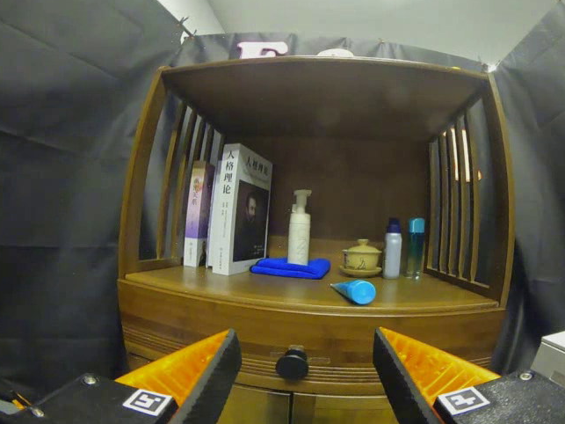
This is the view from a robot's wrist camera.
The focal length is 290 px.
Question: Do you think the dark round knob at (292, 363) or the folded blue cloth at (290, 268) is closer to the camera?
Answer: Going with the dark round knob.

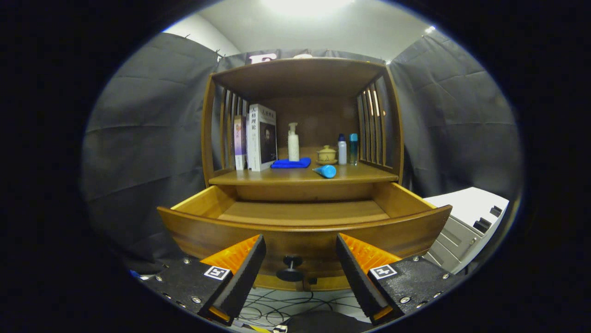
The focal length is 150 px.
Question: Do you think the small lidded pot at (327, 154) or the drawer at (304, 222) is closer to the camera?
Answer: Going with the drawer.

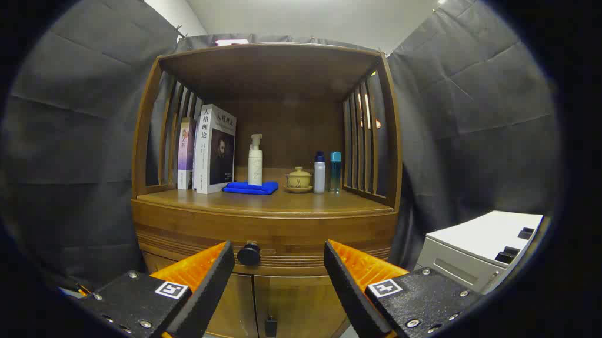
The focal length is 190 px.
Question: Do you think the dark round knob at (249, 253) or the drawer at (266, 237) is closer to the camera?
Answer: Going with the dark round knob.

